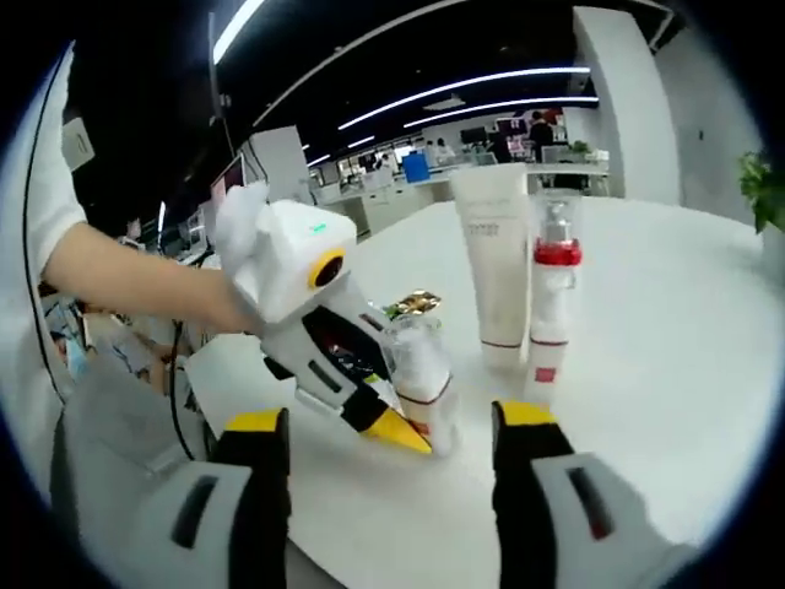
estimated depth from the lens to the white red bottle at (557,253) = 15 cm
